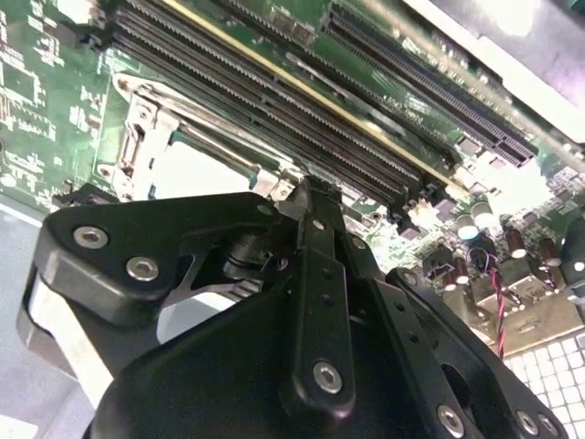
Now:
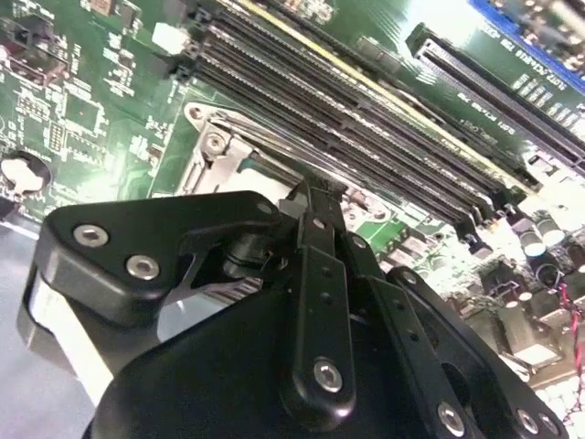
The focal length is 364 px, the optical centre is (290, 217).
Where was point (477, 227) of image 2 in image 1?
[404, 207]
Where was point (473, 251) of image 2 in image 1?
[400, 231]
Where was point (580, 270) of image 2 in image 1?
[513, 255]
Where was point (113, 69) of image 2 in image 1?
[40, 37]
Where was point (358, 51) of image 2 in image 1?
[272, 23]
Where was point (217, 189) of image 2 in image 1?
[153, 164]
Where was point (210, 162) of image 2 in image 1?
[143, 134]
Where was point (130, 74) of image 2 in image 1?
[57, 43]
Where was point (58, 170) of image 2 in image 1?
[7, 139]
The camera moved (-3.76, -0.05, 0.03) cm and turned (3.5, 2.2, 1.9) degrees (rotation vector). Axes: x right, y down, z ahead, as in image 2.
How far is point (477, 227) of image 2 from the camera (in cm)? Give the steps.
Same point in image 1: (404, 207)
Lens distortion: small
With the camera's turn undone = (404, 207) rotated by (-3.5, -2.2, -1.9) degrees = (389, 226)
Disparity in x = 389 - 477 = -88 px
Pixels from centre = 389 - 290 = 99 px
Depth = (focal length * move right - pixels from centre * move ahead) / disparity = (364 * (-3.76) - 99 * 0.03) / (-88) = (-1368.64 - 2.97) / (-88) = -1371.61 / (-88) = 15.6 cm
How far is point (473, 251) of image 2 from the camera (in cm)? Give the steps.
Same point in image 1: (400, 231)
Lens distortion: small
With the camera's turn undone = (400, 231) rotated by (-3.5, -2.2, -1.9) degrees = (386, 250)
Disparity in x = 386 - 473 = -87 px
Pixels from centre = 386 - 290 = 96 px
Depth = (focal length * move right - pixels from centre * move ahead) / disparity = (364 * (-3.76) - 96 * 0.03) / (-87) = (-1368.64 - 2.88) / (-87) = -1371.52 / (-87) = 15.8 cm
